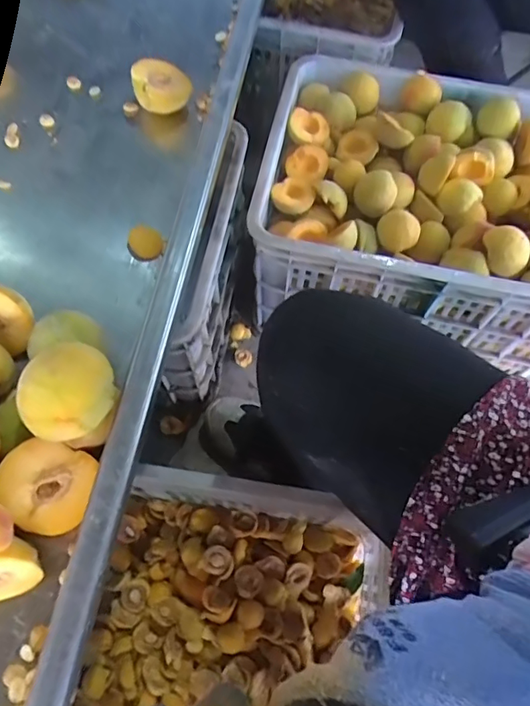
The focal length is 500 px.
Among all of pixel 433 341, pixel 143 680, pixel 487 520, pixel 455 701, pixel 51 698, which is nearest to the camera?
pixel 455 701

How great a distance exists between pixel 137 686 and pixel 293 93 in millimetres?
749

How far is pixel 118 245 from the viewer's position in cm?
48.2

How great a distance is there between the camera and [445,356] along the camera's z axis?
396 millimetres

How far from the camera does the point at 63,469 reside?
0.340 metres

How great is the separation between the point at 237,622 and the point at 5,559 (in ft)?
1.066

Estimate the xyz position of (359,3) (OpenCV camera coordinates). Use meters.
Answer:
(0.171, -0.636, 0.906)

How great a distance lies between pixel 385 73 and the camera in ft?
2.683

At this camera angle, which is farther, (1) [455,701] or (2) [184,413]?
(2) [184,413]

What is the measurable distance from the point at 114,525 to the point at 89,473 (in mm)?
47

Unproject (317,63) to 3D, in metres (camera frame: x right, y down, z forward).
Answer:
(0.084, -0.461, 0.795)

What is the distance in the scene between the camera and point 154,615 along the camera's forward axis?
1.837ft

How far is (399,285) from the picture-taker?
67.9cm

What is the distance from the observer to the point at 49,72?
0.516 metres

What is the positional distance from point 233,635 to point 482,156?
0.709 m

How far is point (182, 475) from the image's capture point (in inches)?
20.02

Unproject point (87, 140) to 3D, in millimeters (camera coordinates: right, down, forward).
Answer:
(-179, -214, 503)

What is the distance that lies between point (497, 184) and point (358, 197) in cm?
21.4

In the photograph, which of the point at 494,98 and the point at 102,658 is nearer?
the point at 102,658

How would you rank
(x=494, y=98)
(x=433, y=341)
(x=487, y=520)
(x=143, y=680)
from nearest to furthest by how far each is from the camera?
(x=487, y=520), (x=433, y=341), (x=143, y=680), (x=494, y=98)

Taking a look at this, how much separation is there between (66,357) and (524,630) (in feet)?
0.913

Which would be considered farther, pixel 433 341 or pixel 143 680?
pixel 143 680

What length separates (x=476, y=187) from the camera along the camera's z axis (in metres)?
0.728
